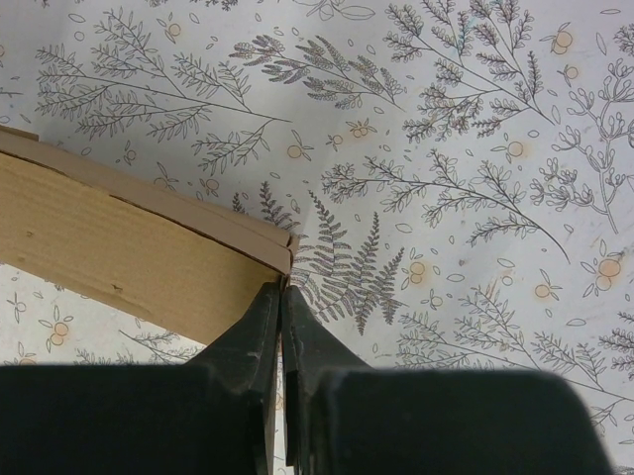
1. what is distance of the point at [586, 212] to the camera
27.5 centimetres.
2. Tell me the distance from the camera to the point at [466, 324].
27.8 centimetres.
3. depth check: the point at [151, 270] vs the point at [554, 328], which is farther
The point at [554, 328].
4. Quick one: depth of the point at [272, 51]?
26.5 centimetres.
